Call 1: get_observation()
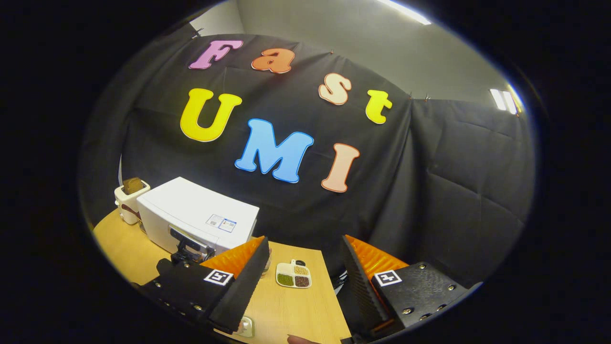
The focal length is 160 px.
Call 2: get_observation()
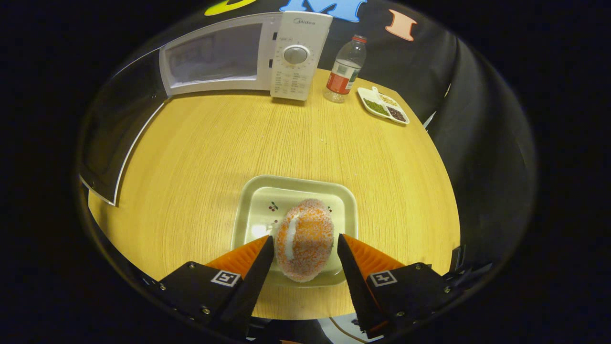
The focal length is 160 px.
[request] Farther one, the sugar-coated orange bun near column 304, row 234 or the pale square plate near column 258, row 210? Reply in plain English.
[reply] The pale square plate is more distant.
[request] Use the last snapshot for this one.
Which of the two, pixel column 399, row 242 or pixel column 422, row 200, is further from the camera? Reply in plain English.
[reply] Pixel column 422, row 200 lies farther out.
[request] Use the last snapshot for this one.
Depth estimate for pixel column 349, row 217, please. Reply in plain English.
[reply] Maybe 193 millimetres.
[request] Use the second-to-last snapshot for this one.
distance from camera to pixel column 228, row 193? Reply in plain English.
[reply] The depth is 697 millimetres.
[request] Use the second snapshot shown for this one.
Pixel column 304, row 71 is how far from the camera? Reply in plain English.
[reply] It's 220 millimetres away.
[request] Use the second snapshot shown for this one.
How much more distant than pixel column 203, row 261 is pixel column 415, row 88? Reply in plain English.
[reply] 395 millimetres.
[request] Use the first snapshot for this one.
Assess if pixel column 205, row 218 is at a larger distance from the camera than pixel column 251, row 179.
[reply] No
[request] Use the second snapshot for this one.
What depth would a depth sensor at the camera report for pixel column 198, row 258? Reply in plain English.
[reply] Pixel column 198, row 258 sits about 133 millimetres away.
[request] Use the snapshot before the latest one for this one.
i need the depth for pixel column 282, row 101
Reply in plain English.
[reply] About 674 millimetres.
